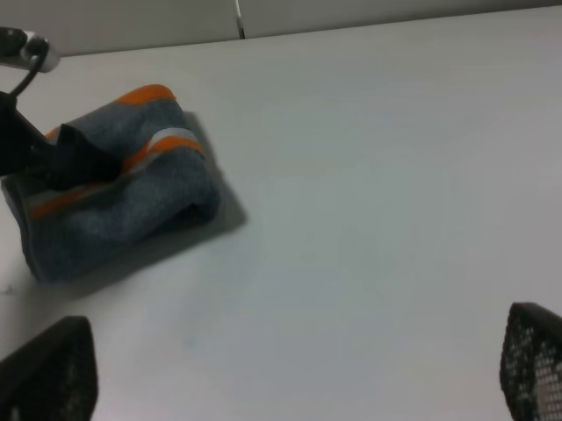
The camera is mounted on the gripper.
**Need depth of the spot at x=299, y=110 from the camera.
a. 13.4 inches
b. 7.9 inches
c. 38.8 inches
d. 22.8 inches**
d.

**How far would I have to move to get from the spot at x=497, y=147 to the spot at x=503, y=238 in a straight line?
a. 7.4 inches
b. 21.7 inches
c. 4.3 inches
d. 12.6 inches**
c.

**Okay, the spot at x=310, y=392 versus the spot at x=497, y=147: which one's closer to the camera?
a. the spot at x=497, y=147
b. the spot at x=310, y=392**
b.

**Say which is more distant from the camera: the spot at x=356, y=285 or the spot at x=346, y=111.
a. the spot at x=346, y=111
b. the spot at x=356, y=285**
a.

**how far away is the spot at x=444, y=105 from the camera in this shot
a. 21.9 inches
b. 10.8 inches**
a.

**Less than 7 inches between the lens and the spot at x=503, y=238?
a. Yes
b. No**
b.

